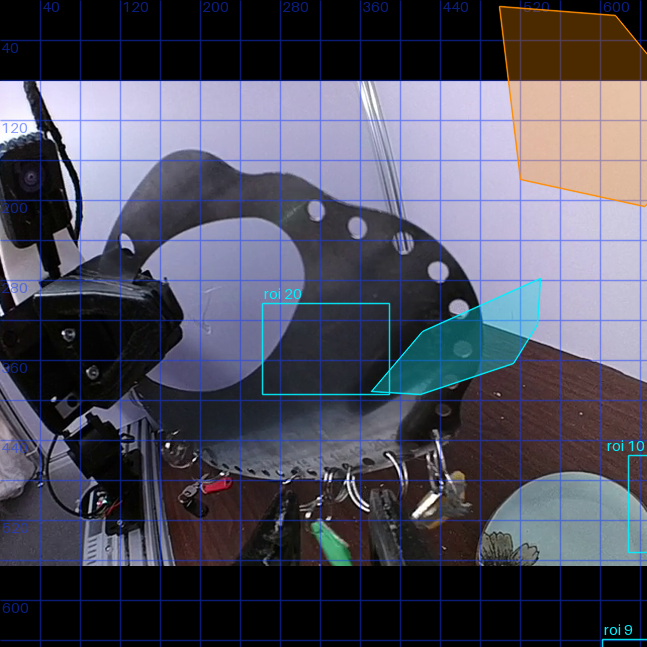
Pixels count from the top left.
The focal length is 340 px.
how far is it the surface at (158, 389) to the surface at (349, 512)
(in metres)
Approximately 0.318m
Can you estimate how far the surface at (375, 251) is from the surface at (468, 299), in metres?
Approximately 0.022m
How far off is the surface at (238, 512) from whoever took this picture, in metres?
Approximately 0.400m
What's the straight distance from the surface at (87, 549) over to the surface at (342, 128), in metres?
Approximately 0.945m
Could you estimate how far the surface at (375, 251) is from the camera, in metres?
Approximately 0.071m
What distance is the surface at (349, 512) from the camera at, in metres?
Approximately 0.370m
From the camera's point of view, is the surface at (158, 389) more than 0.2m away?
No
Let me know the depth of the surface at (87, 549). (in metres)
Approximately 0.347m
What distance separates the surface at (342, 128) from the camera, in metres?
Approximately 0.704m
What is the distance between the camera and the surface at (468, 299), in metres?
Approximately 0.067m
